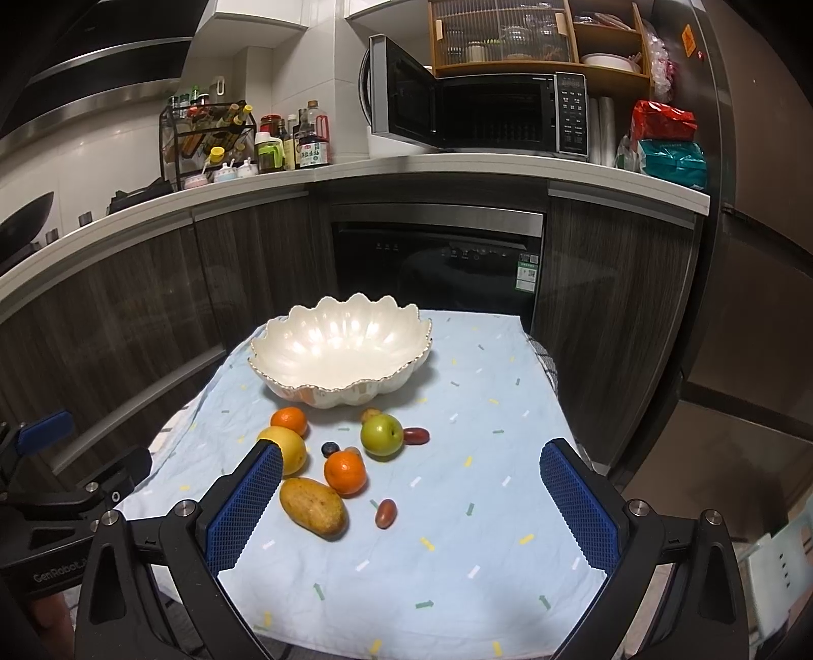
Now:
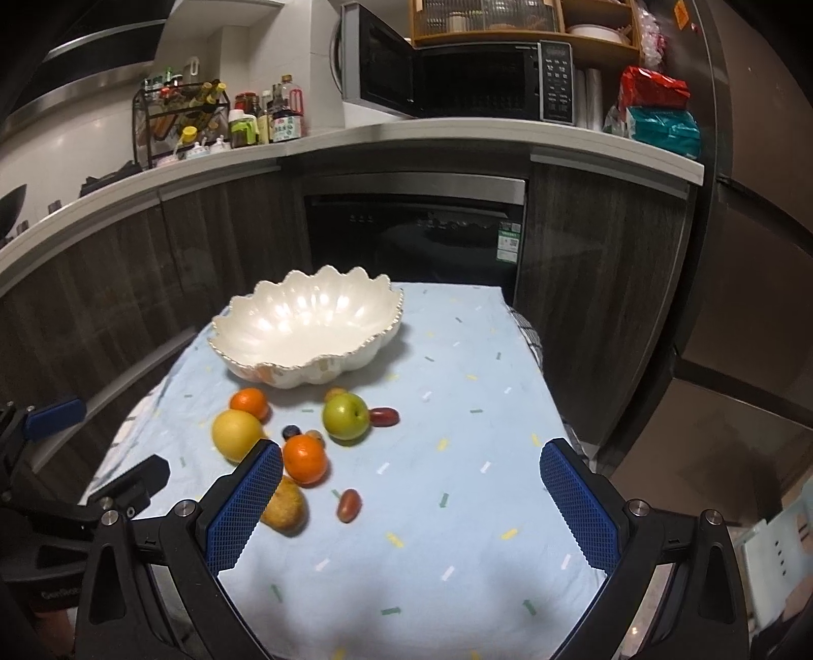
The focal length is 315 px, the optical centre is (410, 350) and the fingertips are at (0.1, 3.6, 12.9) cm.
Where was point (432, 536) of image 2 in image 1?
[459, 540]
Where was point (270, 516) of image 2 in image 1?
[315, 522]
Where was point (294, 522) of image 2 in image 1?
[338, 527]
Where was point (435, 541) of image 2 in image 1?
[462, 545]
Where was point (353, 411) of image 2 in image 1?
[390, 431]
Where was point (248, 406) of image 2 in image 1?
[290, 423]
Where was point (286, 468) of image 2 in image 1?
[329, 480]
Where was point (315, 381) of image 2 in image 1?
[352, 402]
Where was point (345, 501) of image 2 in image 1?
[383, 510]
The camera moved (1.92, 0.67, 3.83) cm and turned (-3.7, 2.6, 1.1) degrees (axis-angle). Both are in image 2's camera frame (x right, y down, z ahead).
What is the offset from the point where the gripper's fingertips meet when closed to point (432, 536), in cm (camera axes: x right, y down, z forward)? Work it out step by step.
Match in image 1: (459, 540)
Lens distortion: too large to triangulate
Estimated depth ~ 21.9 cm
Right of the camera ~ 1.7 cm
Down from the camera ~ 14.9 cm
Offset = (right, down, depth) - fingertips = (1.7, 14.9, 21.9) - (0.1, 3.6, 12.9) = (1.6, 11.3, 9.0) cm
Between the fingers? no
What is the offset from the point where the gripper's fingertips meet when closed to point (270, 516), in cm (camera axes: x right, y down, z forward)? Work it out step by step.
Match in image 1: (315, 522)
Lens distortion: too large to triangulate
Estimated depth ~ 20.8 cm
Right of the camera ~ -11.3 cm
Down from the camera ~ 13.3 cm
Offset = (right, down, depth) - fingertips = (-11.3, 13.3, 20.8) - (0.1, 3.6, 12.9) = (-11.4, 9.7, 7.9) cm
Between the fingers? no
